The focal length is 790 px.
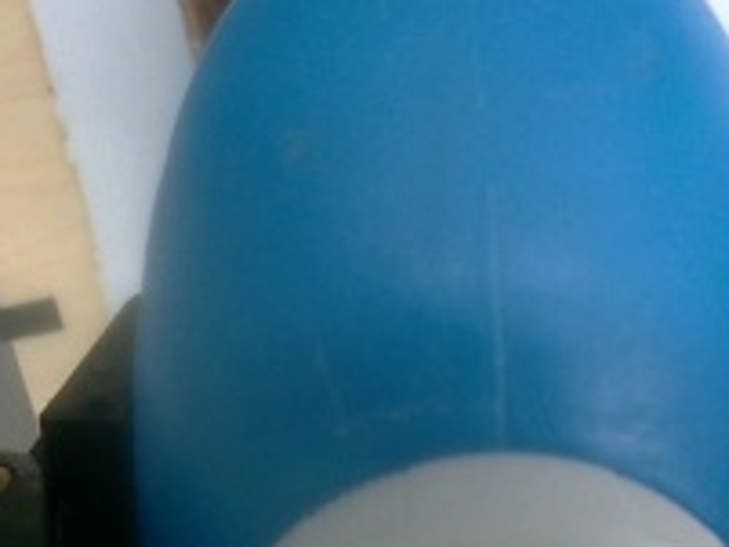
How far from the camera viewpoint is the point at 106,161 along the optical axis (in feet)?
1.488

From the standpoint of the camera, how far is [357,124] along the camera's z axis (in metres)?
0.069

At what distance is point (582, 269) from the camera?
0.065 metres

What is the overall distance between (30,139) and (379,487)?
462 mm

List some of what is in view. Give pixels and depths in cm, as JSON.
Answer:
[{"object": "bottle", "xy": [480, 237], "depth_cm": 6.5}]

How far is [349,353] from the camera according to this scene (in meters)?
0.065

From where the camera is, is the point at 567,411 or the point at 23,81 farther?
the point at 23,81

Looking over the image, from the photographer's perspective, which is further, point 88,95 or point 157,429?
point 88,95

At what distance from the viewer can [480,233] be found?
65mm

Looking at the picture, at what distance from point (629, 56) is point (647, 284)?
0.021 meters

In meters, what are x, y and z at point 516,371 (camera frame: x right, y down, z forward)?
(0.012, 0.008, 0.063)

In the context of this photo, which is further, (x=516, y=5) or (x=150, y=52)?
(x=150, y=52)

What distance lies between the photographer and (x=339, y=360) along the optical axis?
0.213 feet

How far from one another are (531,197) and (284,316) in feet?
0.075

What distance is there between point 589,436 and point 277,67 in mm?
42

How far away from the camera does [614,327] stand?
0.213 feet

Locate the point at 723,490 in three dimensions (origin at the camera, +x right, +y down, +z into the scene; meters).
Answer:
(0.030, 0.019, 0.067)

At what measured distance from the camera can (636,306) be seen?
0.066 m
